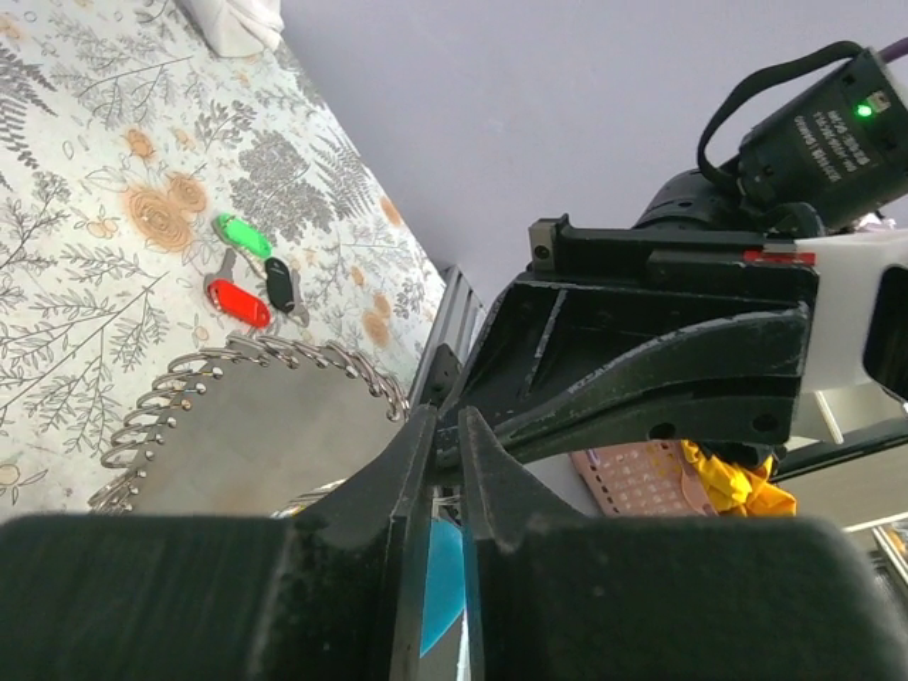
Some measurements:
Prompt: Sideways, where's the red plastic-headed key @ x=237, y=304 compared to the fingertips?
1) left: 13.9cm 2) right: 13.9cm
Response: 1)

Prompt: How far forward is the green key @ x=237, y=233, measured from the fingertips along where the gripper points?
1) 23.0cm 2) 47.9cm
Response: 1)

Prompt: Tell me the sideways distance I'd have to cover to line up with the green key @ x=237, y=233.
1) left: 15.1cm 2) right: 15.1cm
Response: 1)

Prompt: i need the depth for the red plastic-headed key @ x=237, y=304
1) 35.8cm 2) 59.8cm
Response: 1)

